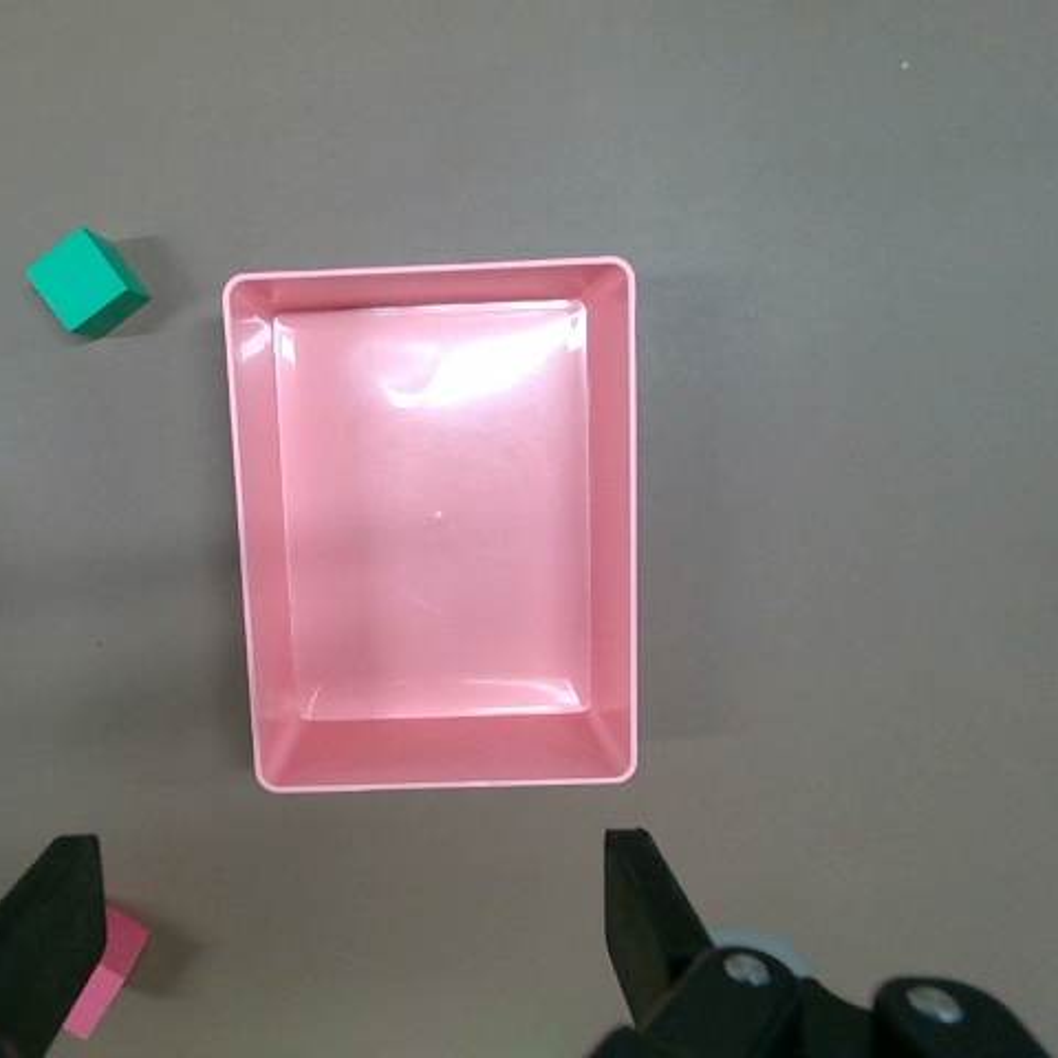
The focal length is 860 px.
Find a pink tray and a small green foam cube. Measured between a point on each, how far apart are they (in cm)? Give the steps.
Pink tray: at (437, 417), depth ≈ 60.1 cm
Small green foam cube: at (84, 281), depth ≈ 55.0 cm
Offset in the image plane ≈ 24.4 cm
Depth offset = 60.1 - 55.0 = 5.1 cm
Straight-line distance = √(offset in the image plane² + depth offset²) = √(24.4² + 5.1²) = 24.9 cm
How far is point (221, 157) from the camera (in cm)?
58.2
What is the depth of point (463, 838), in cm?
64.7
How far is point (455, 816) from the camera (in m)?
0.64
